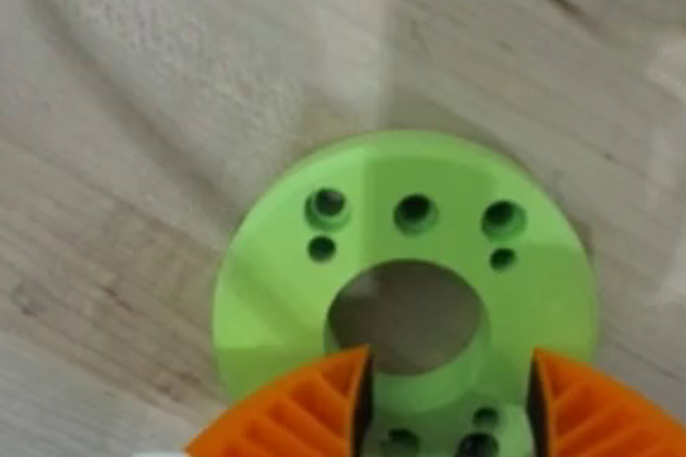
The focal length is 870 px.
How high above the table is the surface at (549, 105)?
approx. 0 mm
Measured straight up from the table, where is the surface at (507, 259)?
approx. 17 mm
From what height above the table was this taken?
approx. 192 mm
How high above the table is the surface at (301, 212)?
approx. 19 mm
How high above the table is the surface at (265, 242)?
approx. 19 mm
